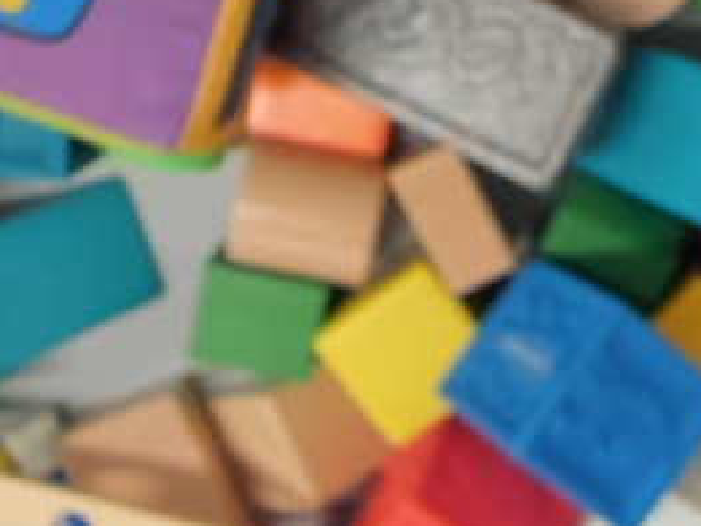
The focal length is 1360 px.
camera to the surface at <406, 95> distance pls It's roughly 41.0 cm from the lens.
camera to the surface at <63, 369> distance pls It's roughly 50.6 cm from the lens.
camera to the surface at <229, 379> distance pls It's roughly 50.0 cm from the lens.
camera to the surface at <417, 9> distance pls It's roughly 40.3 cm from the lens.
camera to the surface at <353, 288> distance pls It's roughly 47.9 cm from the lens.
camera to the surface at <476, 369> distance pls It's roughly 43.1 cm from the lens.
